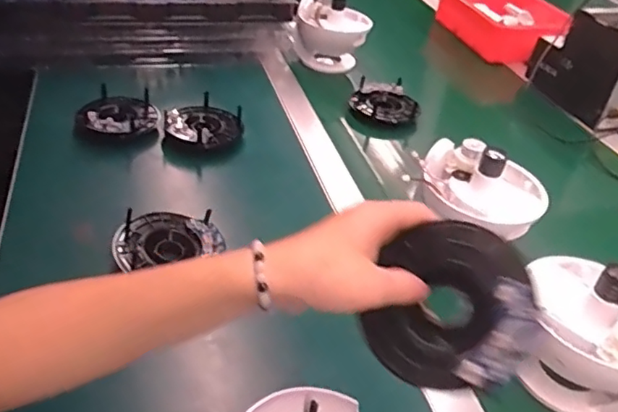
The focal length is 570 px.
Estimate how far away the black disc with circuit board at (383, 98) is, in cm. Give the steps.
Endpoints: (347, 103), (417, 102)
Actual size ≈ 10.2 cm
Apparent size = √((417 − 347)² + (103 − 102)²) = 70 px
Distance = focal length × actual size / apparent size = 570 × 10.2 / 70 = 83.1 cm
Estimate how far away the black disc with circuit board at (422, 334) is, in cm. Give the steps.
Endpoints: (358, 315), (537, 315)
Actual size ≈ 10.7 cm
Apparent size = 537 − 358 = 179 px
Distance = focal length × actual size / apparent size = 570 × 10.7 / 179 = 34.1 cm
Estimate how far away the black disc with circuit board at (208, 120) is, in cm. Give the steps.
Endpoints: (164, 120), (241, 120)
Actual size ≈ 10.0 cm
Apparent size = 241 − 164 = 77 px
Distance = focal length × actual size / apparent size = 570 × 10.0 / 77 = 74.0 cm
